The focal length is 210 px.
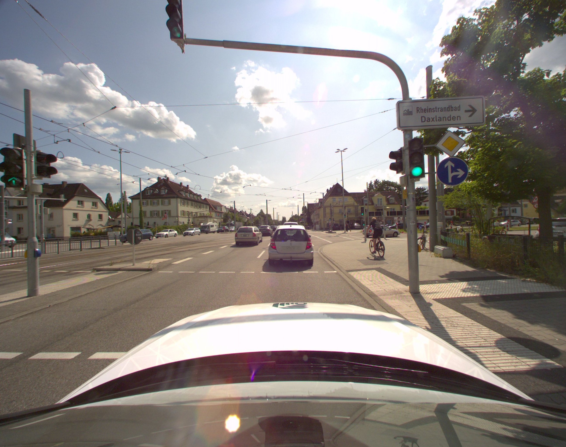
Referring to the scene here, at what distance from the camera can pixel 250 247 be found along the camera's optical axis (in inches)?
579

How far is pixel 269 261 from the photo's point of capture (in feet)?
29.8

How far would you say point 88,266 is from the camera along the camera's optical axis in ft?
28.0

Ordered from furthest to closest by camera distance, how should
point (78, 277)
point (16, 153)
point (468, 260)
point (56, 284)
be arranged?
point (468, 260), point (78, 277), point (56, 284), point (16, 153)

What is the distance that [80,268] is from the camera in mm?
7956

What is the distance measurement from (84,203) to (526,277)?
70.6 m

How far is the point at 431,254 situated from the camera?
30.4ft

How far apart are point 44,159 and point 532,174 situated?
12406 mm

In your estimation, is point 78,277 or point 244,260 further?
point 244,260

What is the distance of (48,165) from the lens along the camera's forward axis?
15.6 feet

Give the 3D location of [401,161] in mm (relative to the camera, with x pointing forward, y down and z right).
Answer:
(4779, -1361, 2593)

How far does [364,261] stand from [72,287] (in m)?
8.94

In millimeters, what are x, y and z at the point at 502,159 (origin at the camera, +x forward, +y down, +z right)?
(6101, -1785, 6196)

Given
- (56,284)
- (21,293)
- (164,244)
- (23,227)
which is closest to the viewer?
(21,293)

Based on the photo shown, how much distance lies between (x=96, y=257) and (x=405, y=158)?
15102 mm

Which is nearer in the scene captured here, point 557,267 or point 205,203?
point 557,267

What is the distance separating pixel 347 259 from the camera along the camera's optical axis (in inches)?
363

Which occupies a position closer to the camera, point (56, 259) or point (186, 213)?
point (56, 259)

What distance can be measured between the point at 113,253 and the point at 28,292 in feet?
31.7

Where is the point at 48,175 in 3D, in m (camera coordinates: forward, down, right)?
(4.74, -1.02, -5.34)

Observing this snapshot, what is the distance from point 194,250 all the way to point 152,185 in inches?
2312

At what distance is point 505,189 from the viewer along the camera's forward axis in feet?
24.1

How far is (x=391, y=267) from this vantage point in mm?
7092
